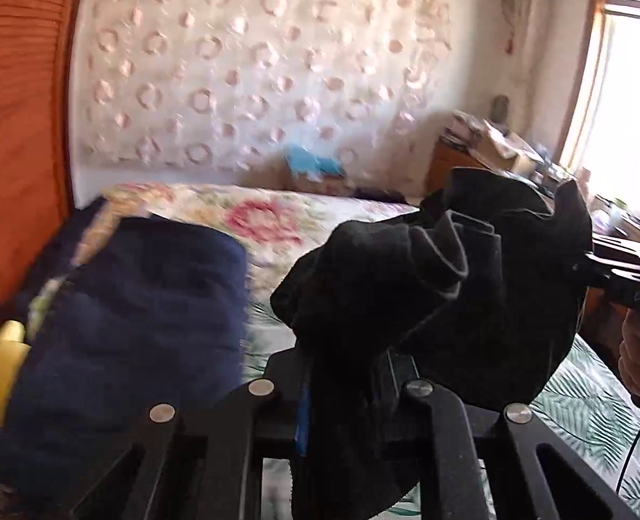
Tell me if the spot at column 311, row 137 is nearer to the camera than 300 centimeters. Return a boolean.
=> True
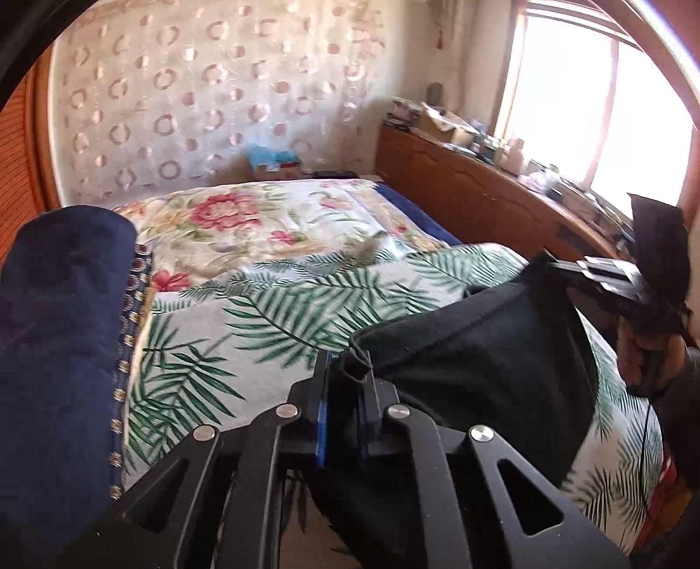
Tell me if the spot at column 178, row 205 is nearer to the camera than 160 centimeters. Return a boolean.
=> True
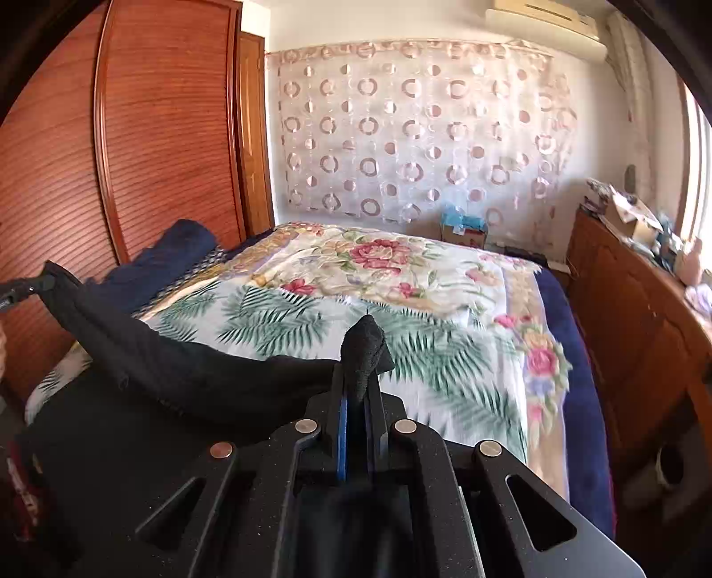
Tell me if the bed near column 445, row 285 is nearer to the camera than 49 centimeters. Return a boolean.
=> False
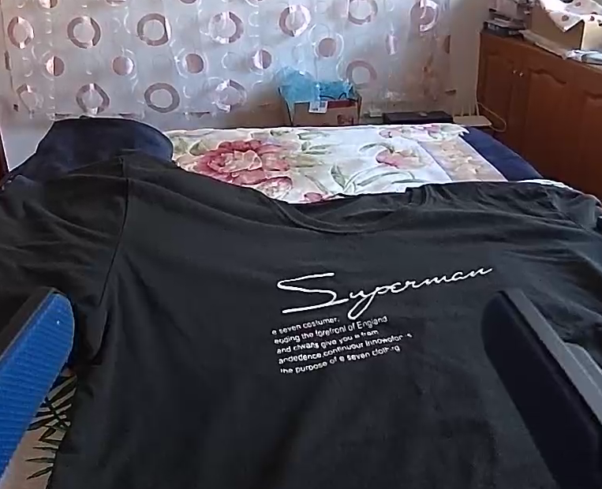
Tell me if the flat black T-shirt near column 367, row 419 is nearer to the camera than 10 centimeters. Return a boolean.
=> False
